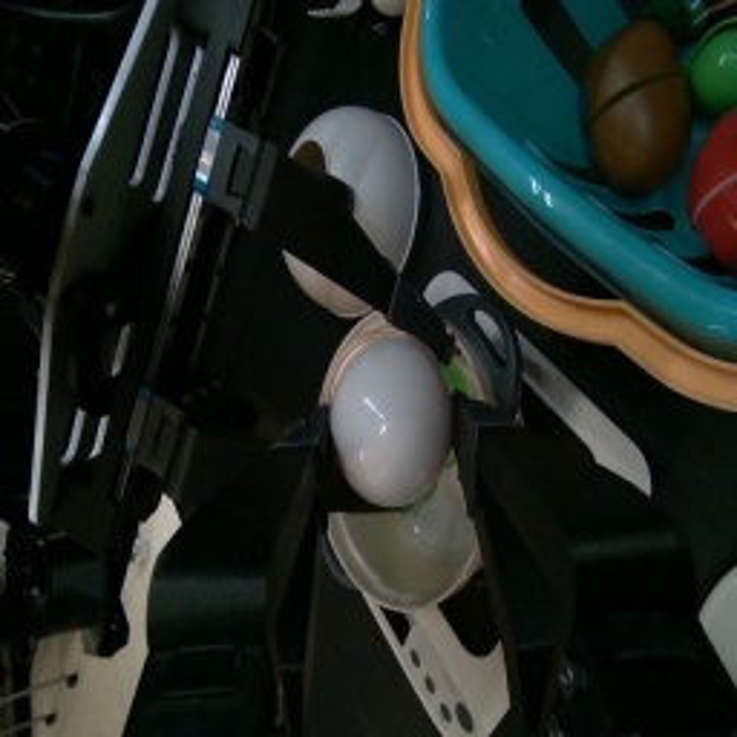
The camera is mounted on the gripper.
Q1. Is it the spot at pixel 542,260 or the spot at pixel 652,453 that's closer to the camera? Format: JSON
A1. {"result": "spot at pixel 652,453"}

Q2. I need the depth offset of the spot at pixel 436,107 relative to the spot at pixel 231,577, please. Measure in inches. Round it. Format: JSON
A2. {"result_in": 4}

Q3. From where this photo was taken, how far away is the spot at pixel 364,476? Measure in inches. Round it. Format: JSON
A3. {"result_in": 5}

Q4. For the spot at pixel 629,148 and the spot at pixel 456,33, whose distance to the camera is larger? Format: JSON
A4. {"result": "spot at pixel 629,148"}

